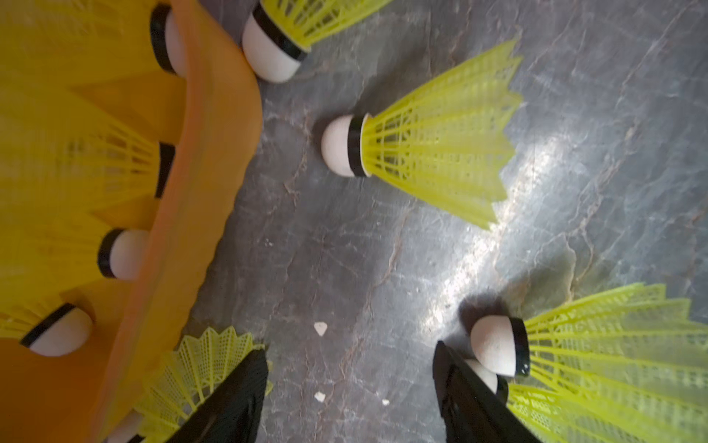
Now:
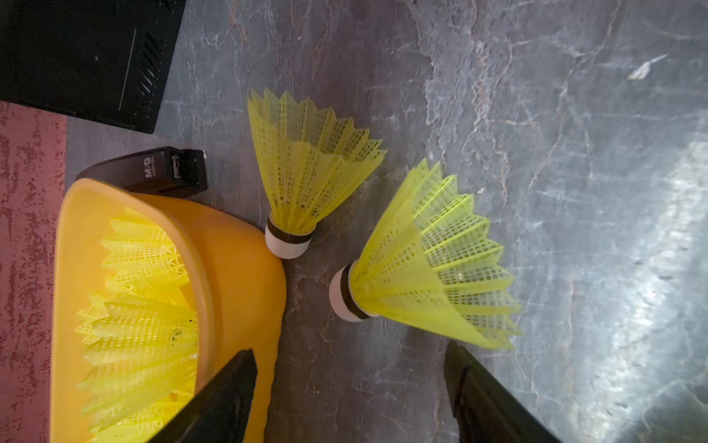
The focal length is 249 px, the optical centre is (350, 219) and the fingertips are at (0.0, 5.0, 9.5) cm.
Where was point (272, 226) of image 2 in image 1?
[263, 15]
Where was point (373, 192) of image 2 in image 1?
[385, 32]
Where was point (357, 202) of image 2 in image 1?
[364, 38]
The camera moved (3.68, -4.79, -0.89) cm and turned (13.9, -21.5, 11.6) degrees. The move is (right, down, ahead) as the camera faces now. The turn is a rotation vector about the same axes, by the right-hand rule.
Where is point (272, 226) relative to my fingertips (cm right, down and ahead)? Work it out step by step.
Same point in image 1: (263, 15)
Lens distortion: small, but non-square pixels can throw off triangulation
Depth by eye ≈ 13.4 cm
Right of the camera = (x - centre x) × depth / focal length = (272 - 350) × 13.4 / 249 = -4.2 cm
Down from the camera = (y - centre y) × depth / focal length = (226 - 219) × 13.4 / 249 = 0.4 cm
From the fingertips = (right, down, depth) - fingertips = (-4.2, 0.4, 13.4) - (0.0, 5.0, 9.5) = (-4.2, -4.6, 3.9) cm
Is that point where the fingertips would close? no
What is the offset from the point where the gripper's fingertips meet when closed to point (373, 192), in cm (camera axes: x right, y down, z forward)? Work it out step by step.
Same point in image 1: (385, 32)
Lens distortion: small
With the camera's turn undone = (385, 32) rotated by (-13.9, 21.5, -11.6) degrees = (444, 89)
Disparity in y = 89 - 192 = -103 px
Pixels from centre = 89 - 219 = -130 px
Depth = (focal length × move down - pixels from centre × move ahead) / disparity = (249 × (-4.79) - (-130) × (-0.89)) / (-103) = (-1192.71 - 115.7) / (-103) = -1308.41 / (-103) = 12.7 cm
Right of the camera = (x - centre x) × depth / focal length = (373 - 350) × 12.7 / 249 = 1.2 cm
Down from the camera = (y - centre y) × depth / focal length = (192 - 219) × 12.7 / 249 = -1.4 cm
From the fingertips = (right, down, depth) - fingertips = (1.2, -1.4, 12.7) - (0.0, 5.0, 9.5) = (1.2, -6.4, 3.2) cm
Is that point where the fingertips would close? no
